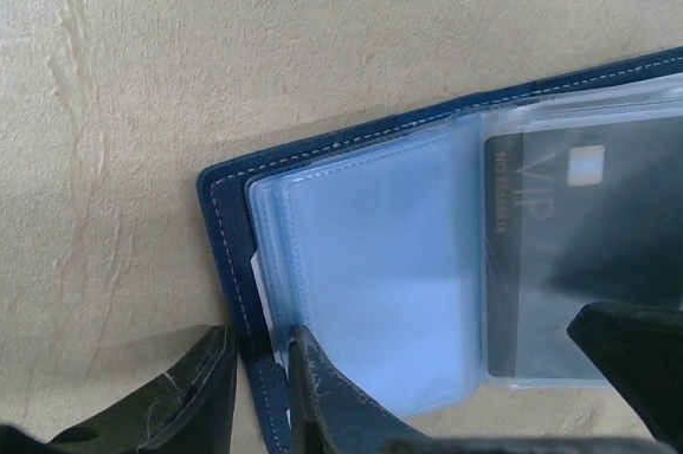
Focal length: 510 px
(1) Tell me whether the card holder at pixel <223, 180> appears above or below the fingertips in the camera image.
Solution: above
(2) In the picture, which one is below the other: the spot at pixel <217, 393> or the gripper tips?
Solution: the spot at pixel <217, 393>
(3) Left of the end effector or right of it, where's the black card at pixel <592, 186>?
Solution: right
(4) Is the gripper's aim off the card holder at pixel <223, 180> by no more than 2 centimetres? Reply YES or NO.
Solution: NO
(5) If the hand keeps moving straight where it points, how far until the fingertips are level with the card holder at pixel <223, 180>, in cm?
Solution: 2.1
